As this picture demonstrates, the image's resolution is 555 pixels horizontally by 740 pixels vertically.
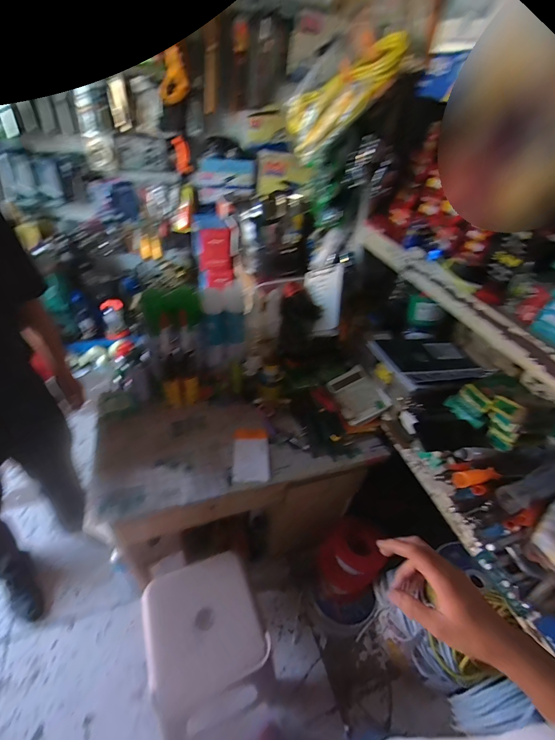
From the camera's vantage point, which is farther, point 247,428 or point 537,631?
point 247,428

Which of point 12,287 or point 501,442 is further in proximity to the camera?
point 501,442

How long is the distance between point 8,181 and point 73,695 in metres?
2.181

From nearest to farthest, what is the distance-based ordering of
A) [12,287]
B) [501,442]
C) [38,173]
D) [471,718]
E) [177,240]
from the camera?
[12,287] → [501,442] → [471,718] → [38,173] → [177,240]

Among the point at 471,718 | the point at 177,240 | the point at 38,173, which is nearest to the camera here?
the point at 471,718

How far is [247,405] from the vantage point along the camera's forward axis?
1055mm

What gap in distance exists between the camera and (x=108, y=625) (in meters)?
1.202

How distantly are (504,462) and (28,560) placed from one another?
155.4 cm

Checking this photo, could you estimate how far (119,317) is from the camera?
2.073 m

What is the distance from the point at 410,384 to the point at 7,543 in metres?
1.347

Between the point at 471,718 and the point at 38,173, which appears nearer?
the point at 471,718

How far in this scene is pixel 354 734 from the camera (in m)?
1.015

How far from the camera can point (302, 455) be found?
0.956 m

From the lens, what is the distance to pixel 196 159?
6.194 ft

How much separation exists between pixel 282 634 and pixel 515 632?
1.093 meters

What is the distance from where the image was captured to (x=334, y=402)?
1024 millimetres

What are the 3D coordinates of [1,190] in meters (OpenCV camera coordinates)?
(-1.403, -0.912, 1.677)

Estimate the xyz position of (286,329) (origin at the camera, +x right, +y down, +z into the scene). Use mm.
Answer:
(28, -128, 1050)

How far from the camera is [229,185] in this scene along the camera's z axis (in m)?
2.024

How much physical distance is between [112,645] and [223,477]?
871 mm

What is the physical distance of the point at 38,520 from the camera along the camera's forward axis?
1.374 meters

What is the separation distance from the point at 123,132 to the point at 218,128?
1.616ft

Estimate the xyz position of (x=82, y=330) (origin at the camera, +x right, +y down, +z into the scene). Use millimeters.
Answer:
(-1227, -246, 2078)
